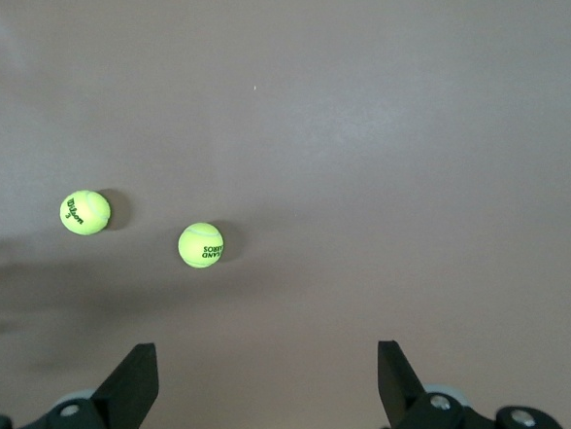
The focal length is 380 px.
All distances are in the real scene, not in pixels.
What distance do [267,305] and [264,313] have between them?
15mm

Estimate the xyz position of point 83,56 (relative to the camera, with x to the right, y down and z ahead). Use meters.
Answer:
(-0.312, -0.244, 0.582)

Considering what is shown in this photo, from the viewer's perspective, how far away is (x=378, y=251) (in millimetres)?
615

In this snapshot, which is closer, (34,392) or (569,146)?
(569,146)

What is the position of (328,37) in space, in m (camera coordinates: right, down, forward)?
(0.066, -0.271, 0.571)

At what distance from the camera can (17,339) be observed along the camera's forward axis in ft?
2.117

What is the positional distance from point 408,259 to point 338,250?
0.117m

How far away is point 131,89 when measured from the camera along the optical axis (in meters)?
0.587

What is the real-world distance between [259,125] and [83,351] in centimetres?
48.7

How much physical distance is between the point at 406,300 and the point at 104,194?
52.6 cm

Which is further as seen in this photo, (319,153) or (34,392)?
(34,392)

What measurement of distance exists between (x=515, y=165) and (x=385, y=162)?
0.211m

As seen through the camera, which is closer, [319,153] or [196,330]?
[319,153]

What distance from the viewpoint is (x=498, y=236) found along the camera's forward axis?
0.609m

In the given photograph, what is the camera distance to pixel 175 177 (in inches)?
23.83

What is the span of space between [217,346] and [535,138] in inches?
24.51

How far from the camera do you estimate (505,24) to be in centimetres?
56.3

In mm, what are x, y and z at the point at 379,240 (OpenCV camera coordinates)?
(153, 43, 613)

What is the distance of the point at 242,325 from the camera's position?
2.085 feet

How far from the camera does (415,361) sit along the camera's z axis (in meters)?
0.640

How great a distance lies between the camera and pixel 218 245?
1.878ft
